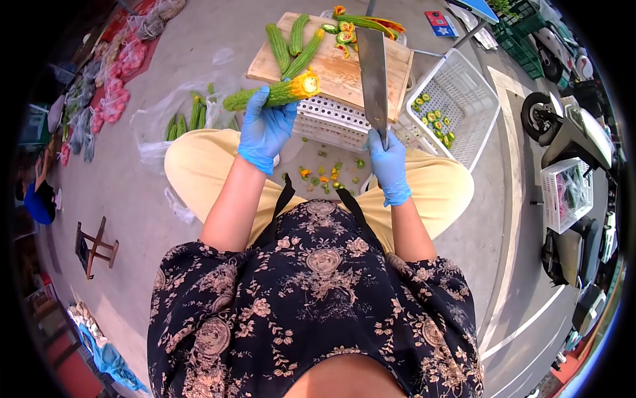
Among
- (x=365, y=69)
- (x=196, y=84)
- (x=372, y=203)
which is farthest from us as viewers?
(x=196, y=84)

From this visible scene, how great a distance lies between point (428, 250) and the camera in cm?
34.6

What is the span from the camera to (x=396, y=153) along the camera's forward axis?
0.321 meters

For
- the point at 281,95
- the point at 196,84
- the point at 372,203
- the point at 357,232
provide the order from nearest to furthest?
the point at 281,95, the point at 357,232, the point at 372,203, the point at 196,84

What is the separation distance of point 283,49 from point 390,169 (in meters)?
0.512

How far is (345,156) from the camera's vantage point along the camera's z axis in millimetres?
900

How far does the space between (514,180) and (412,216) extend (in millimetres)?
1315

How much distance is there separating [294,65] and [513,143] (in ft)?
4.892

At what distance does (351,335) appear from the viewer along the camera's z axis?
15.6 centimetres

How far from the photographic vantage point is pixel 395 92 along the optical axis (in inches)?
21.24

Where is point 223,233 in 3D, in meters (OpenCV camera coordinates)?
(-0.165, 0.034, 0.310)

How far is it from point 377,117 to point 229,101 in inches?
10.07

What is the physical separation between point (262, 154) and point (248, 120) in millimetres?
57

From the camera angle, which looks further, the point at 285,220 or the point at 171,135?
the point at 171,135

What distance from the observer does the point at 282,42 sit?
465 millimetres

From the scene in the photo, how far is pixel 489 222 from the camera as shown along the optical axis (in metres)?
0.961

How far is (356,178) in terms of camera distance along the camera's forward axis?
35.22 inches

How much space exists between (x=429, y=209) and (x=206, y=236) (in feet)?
1.494

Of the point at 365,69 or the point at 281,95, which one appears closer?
the point at 281,95

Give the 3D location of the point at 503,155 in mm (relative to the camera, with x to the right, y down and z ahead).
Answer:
(1210, -387, 912)

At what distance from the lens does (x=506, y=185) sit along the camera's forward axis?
0.932 metres

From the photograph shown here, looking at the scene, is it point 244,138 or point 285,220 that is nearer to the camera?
point 244,138

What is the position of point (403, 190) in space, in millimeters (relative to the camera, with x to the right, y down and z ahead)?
(140, -39, 335)
